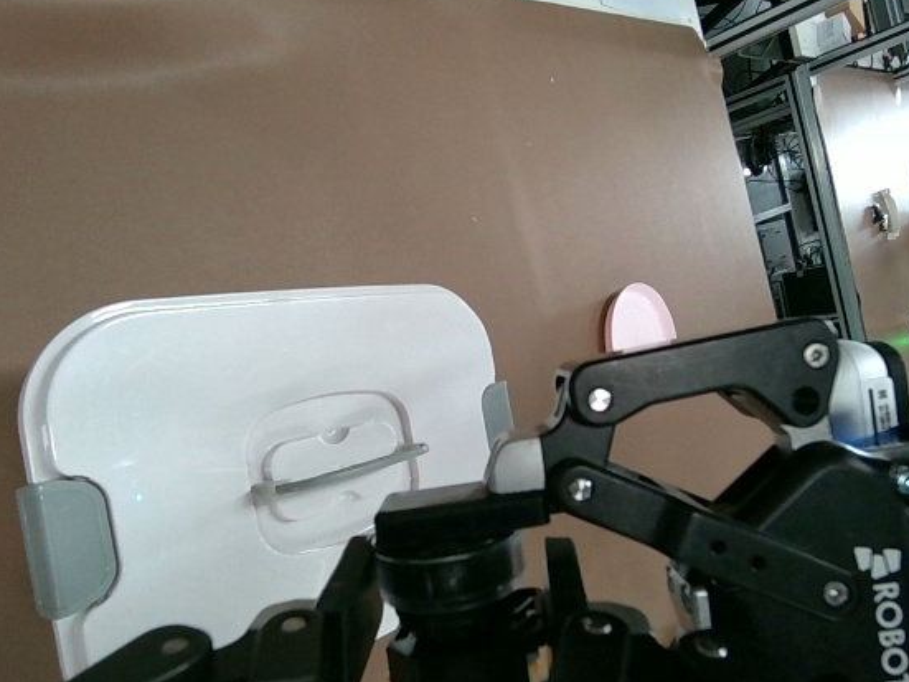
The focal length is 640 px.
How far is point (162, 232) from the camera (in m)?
0.504
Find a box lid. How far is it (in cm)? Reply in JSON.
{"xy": [182, 378], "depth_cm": 35.9}
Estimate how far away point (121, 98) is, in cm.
49.4
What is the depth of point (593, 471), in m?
0.140
